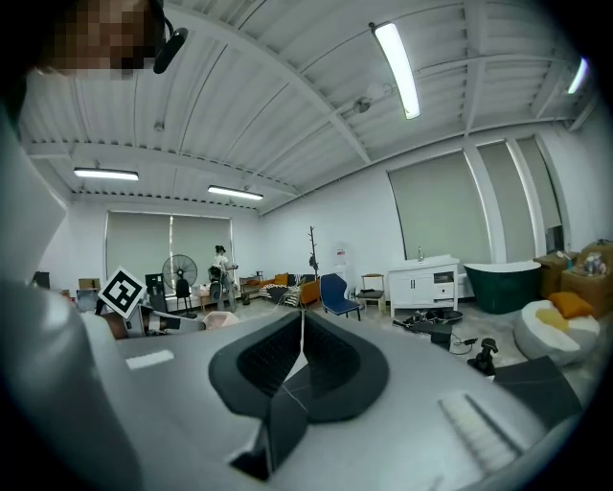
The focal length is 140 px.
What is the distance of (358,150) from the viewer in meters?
2.036

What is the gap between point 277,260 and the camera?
4313mm

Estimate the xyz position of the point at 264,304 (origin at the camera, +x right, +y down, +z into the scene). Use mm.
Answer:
(-934, 1603, 3410)

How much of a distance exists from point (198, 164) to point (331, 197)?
2.687m

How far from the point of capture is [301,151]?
2242mm

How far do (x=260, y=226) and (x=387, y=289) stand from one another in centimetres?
414.7

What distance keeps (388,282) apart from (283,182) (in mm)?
3044

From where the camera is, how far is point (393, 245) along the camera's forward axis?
93.38 inches

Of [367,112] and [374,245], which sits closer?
[367,112]

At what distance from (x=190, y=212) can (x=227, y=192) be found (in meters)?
1.903

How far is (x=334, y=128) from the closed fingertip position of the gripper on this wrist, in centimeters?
241.4

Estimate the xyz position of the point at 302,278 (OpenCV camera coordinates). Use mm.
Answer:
(0, 970, 3625)

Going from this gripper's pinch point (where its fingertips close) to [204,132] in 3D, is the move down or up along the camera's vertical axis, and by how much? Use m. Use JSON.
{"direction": "up", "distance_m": 1.484}

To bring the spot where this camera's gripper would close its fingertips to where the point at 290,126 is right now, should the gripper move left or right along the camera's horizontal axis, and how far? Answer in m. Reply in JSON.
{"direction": "left", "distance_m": 0.148}

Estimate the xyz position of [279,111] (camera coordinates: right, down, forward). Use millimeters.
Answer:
(-278, -1565, 1418)

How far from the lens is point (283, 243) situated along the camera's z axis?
163.40 inches

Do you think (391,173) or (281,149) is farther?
(391,173)

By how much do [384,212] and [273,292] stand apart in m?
3.089

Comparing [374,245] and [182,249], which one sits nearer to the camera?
[374,245]

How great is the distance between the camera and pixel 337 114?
1.437 meters

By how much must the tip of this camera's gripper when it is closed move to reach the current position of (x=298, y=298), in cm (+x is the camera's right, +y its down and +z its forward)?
(-7.2, 114.4, 275.8)

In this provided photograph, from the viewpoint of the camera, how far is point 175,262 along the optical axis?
2.645 m

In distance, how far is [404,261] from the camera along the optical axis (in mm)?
2223

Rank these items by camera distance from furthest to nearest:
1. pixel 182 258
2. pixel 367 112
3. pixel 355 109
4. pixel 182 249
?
pixel 182 249, pixel 182 258, pixel 367 112, pixel 355 109

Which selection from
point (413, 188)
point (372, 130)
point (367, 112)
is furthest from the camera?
point (413, 188)

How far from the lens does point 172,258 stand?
2647 millimetres

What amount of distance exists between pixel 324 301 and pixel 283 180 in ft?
8.607
